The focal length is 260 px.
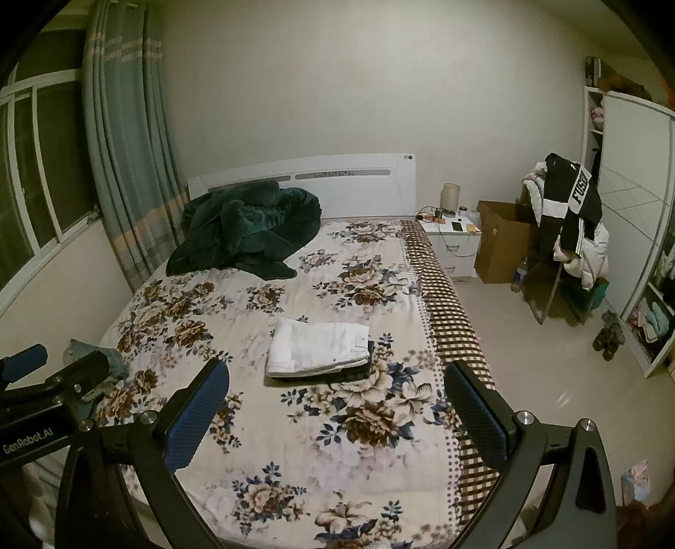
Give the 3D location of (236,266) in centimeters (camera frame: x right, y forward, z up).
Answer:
(-58.1, 149.1, 10.9)

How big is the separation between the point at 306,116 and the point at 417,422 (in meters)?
2.057

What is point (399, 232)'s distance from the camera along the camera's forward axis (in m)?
1.716

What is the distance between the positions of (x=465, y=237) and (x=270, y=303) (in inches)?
58.80

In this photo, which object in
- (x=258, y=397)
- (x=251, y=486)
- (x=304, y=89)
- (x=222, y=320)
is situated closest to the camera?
(x=251, y=486)

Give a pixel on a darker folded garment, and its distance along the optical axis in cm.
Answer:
(367, 365), 82.9 cm

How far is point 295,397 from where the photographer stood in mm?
752

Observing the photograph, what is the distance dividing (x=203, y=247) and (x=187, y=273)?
0.647 ft

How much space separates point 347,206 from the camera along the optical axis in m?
2.066

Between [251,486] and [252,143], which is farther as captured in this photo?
[252,143]

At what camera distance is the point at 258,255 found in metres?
1.505

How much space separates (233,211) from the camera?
59.99 inches

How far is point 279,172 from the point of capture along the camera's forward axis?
6.530ft

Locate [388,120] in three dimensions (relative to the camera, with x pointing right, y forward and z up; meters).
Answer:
(0.416, 1.707, 1.257)

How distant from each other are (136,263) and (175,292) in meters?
0.696

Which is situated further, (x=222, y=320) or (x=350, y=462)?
(x=222, y=320)

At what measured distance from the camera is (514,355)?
131.3 cm

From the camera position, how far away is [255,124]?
1.774 metres
